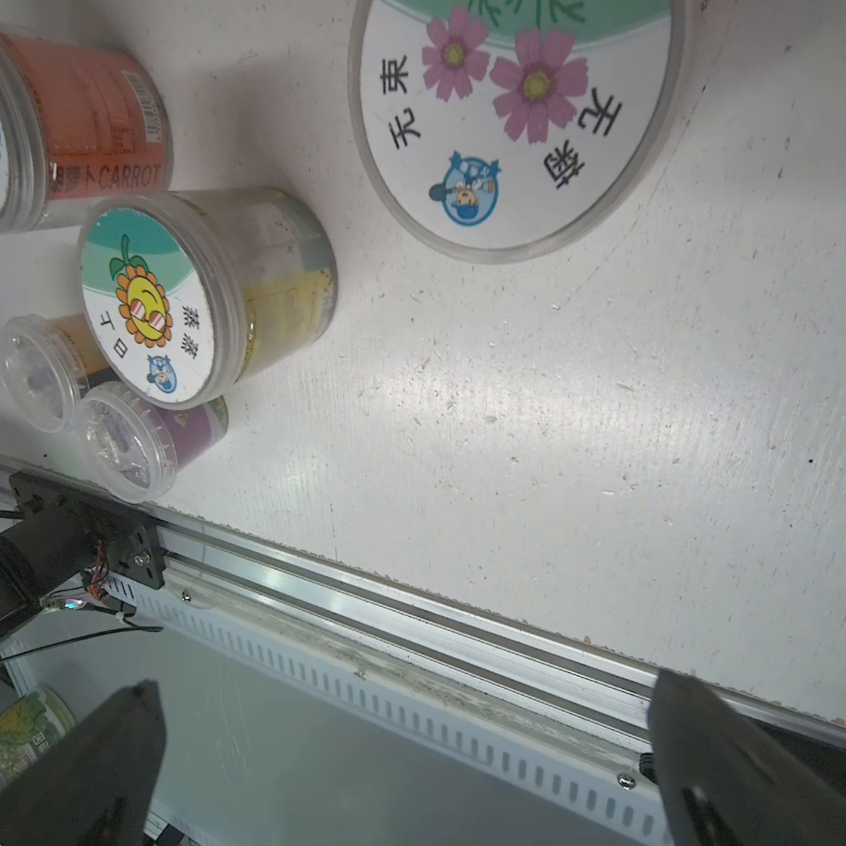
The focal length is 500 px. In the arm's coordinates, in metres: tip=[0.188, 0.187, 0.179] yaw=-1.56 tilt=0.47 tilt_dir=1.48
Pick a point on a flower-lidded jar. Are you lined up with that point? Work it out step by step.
Flower-lidded jar: at (514, 84)
Where the gripper would land: (544, 389)
Offset right in the picture ≈ -0.005 m
Offset up in the picture ≈ 0.102 m
Picture right, in the arm's axes = (cos(yaw), sin(yaw)) = (cos(-1.56), sin(-1.56)) = (0.011, -1.000)
Picture up, in the arm's axes = (-sin(yaw), cos(yaw)) = (1.000, 0.011)
Move = offset right × picture right + offset up × picture up = -0.005 × (0.011, -1.000) + 0.102 × (1.000, 0.011) = (0.102, 0.006) m
New position = tip + move = (0.188, 0.187) + (0.102, 0.006) = (0.290, 0.193) m
Distance to move = √(0.102² + 0.006²) = 0.102 m
Lined up (within 0.02 m)? 0.102 ≥ 0.02, so no
